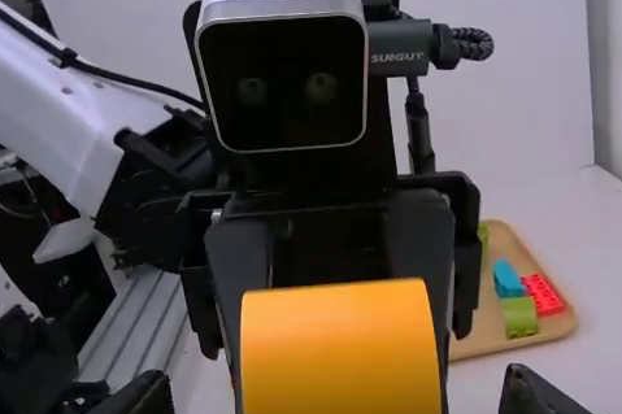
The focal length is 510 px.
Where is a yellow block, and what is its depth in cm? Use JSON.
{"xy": [339, 367], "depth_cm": 8.0}
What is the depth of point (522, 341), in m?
0.510
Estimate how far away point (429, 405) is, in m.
0.079
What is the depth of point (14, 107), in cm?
24.9
